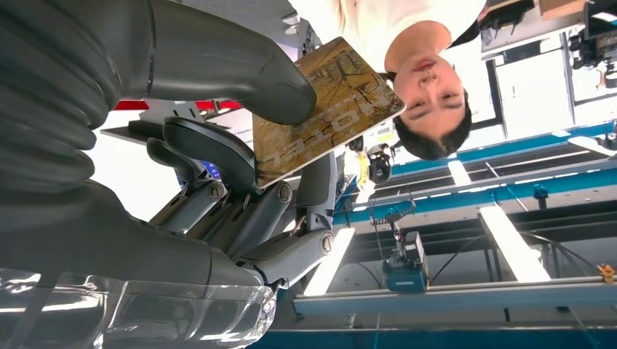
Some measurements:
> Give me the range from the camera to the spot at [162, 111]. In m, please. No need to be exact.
1.4 m.
